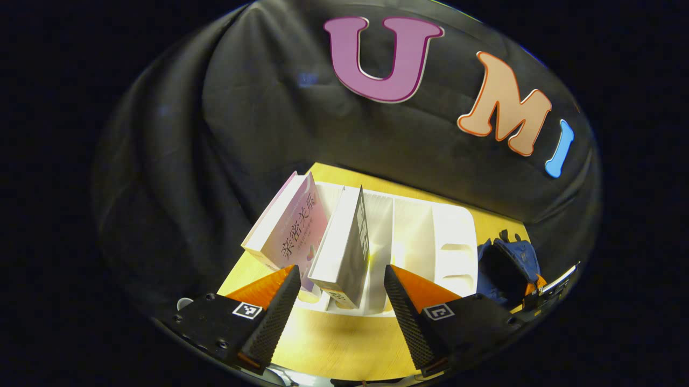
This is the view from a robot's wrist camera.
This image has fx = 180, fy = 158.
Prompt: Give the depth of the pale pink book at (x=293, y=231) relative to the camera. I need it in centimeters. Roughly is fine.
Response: 21 centimeters

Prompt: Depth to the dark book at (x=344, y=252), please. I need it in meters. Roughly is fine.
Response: 0.17 meters

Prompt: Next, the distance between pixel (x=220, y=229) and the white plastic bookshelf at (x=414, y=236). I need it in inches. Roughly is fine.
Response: 28 inches

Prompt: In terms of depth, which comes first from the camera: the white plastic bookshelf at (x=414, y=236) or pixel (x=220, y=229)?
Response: the white plastic bookshelf at (x=414, y=236)

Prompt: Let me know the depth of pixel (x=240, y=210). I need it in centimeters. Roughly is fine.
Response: 64 centimeters

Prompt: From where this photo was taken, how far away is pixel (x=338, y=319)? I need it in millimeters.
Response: 267 millimeters

